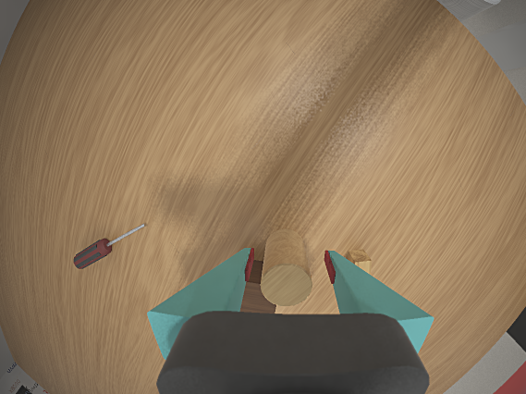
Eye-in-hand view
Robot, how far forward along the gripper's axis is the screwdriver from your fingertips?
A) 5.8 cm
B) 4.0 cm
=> B
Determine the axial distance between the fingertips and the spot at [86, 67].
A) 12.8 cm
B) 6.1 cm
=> B
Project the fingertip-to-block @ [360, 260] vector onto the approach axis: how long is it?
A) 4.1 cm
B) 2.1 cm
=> A
